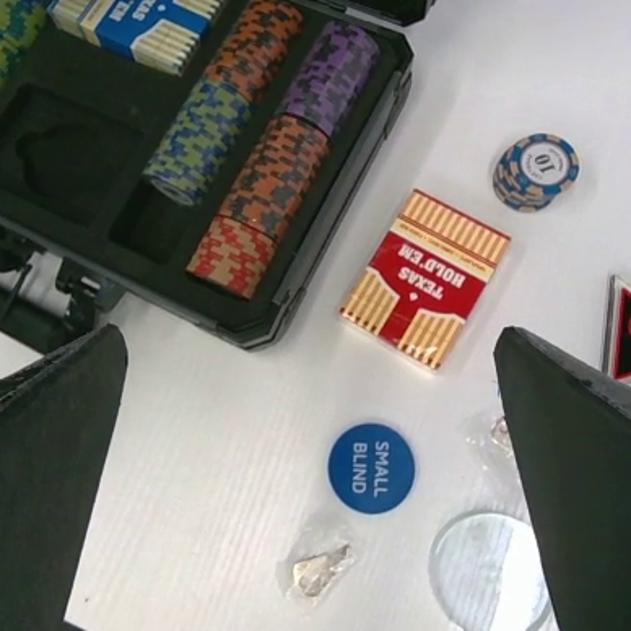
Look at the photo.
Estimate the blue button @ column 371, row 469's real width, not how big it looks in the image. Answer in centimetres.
5
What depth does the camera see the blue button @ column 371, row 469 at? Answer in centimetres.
35
